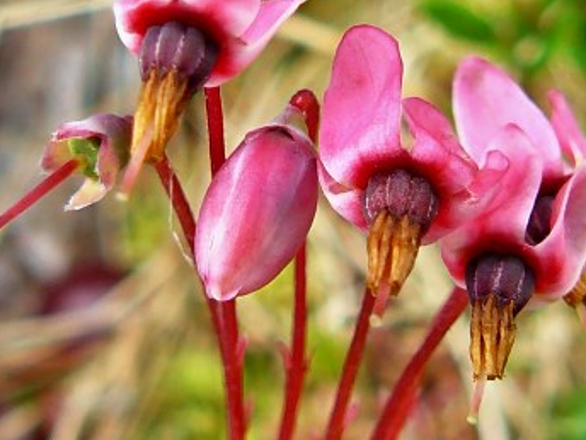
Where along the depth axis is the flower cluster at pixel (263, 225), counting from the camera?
7.5 cm.
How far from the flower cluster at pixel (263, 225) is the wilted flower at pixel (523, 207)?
1.0 cm.
